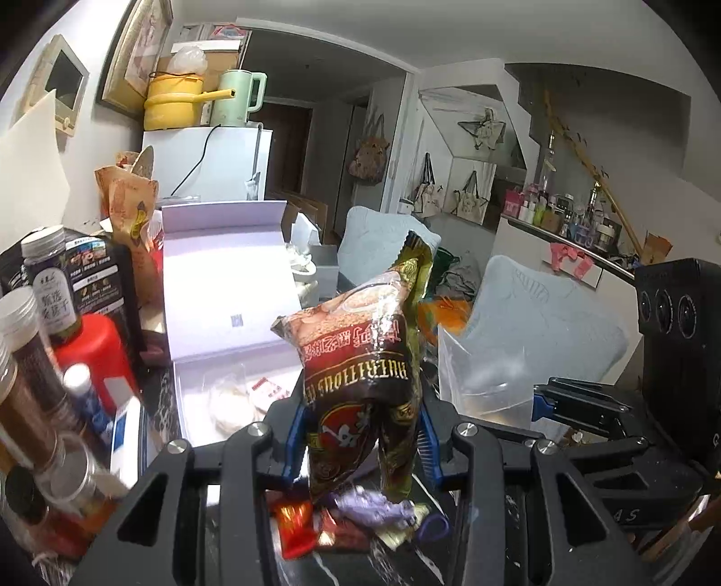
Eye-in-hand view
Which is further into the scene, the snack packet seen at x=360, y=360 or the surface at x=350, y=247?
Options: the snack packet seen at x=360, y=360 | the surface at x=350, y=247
the surface at x=350, y=247
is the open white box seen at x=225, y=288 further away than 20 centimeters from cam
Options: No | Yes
Yes
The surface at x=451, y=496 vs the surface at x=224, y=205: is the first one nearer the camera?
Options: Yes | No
Yes
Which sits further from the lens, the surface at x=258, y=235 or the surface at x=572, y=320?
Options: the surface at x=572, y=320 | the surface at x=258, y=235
the surface at x=572, y=320
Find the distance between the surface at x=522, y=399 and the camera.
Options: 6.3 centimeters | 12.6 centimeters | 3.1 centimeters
12.6 centimeters
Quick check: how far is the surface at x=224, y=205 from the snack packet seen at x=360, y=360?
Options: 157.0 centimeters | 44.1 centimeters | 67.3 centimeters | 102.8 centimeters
44.1 centimeters
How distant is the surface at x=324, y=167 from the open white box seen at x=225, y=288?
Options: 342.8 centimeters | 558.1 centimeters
342.8 centimeters
